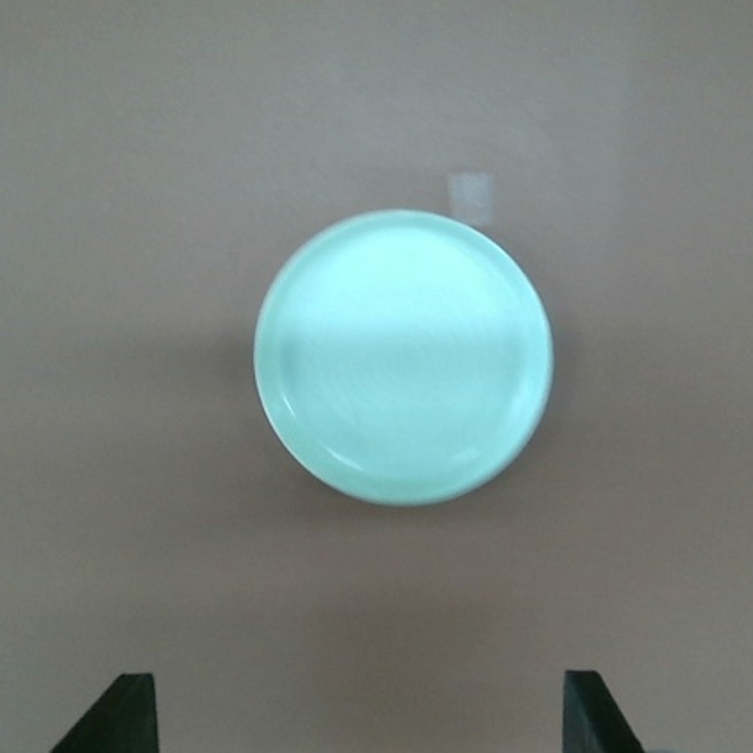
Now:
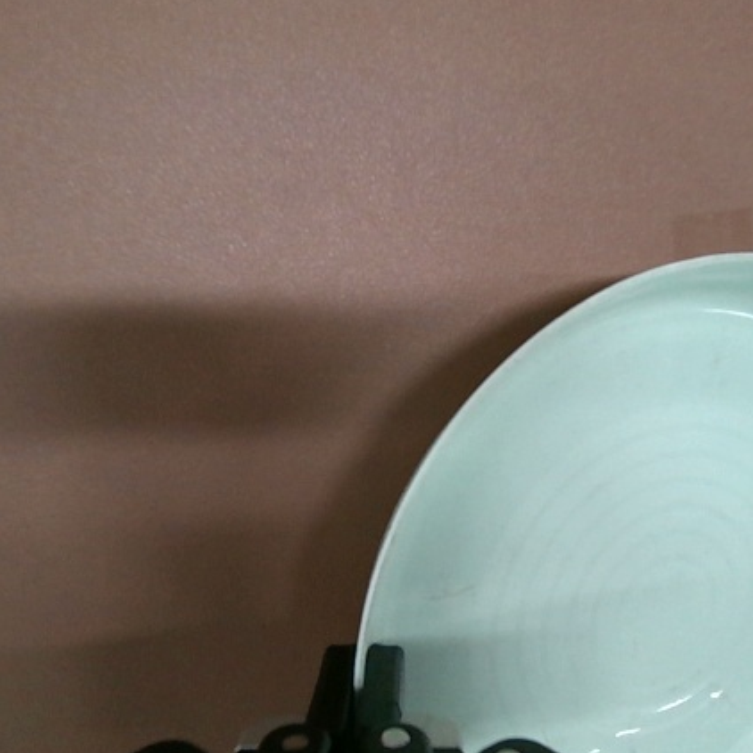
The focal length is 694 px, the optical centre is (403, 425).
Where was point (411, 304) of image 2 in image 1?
[338, 197]
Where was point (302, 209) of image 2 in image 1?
[297, 160]
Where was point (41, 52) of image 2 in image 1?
[210, 106]
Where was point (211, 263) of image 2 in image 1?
[264, 179]
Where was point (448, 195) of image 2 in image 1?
[352, 154]
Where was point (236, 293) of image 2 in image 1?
[272, 191]
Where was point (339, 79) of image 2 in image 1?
[310, 111]
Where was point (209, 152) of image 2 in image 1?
[264, 139]
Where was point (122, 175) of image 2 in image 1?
[234, 147]
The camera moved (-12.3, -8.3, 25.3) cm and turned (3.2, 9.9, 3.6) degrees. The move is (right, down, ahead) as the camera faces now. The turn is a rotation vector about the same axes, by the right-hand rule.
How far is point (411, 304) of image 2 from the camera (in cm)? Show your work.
In image 1: (338, 197)
Lens distortion: small
Corrected for the turn = (338, 197) rotated by (-3.2, -9.9, -3.6) degrees = (203, 241)
Shift in x = 203 - 411 = -208 px
Pixels from centre = 203 - 403 = -200 px
Depth = (focal length * move right - pixels from centre * move ahead) / shift = (694 * (-12.3) - (-200) * 25.3) / (-208) = (-8536.2 - (-5060)) / (-208) = -3476.2 / (-208) = 16.7 cm
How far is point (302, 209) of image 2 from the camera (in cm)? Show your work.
In image 1: (297, 160)
Lens distortion: small
Corrected for the turn = (297, 160) rotated by (-3.2, -9.9, -3.6) degrees = (157, 204)
Shift in x = 157 - 302 = -145 px
Pixels from centre = 157 - 403 = -246 px
Depth = (focal length * move right - pixels from centre * move ahead) / shift = (694 * (-12.3) - (-246) * 25.3) / (-145) = (-8536.2 - (-6223.8)) / (-145) = -2312.4 / (-145) = 15.9 cm
